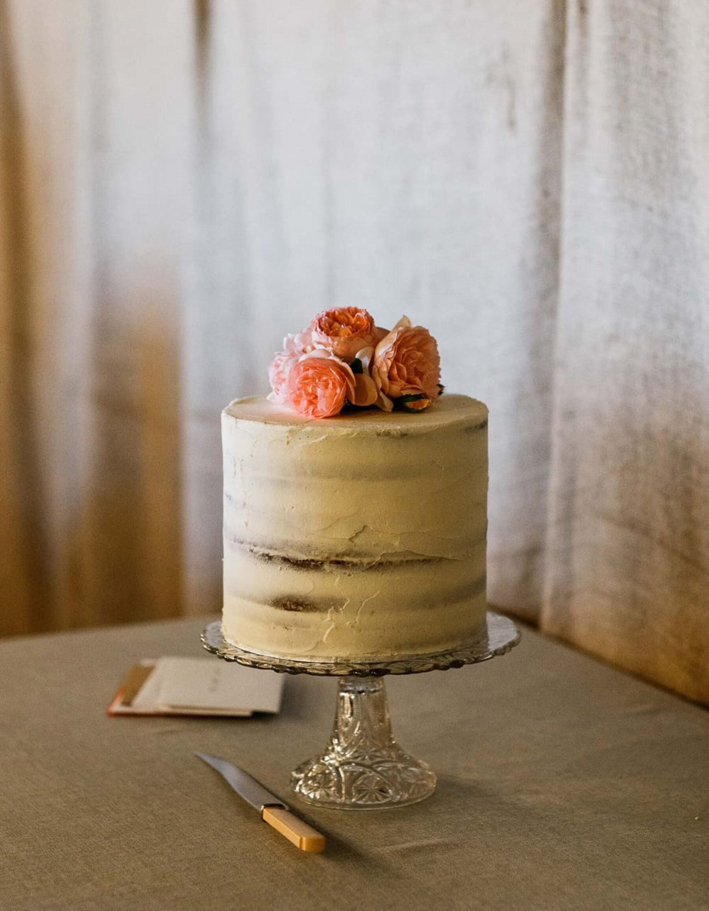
Find the true width of the wedding cake near (355,498).
(A) 0.08m (B) 0.05m (C) 0.18m (D) 0.12m
Answer:
C
What would the flower arrangement on cake near (355,365) measure tip to tip?
(A) 0.05m (B) 0.08m (C) 0.12m (D) 0.03m
Answer:
C
Estimate the physical length of the scalloped glass rim near (373,668) from the picture.
(A) 0.13m (B) 0.08m (C) 0.22m
Answer:
C
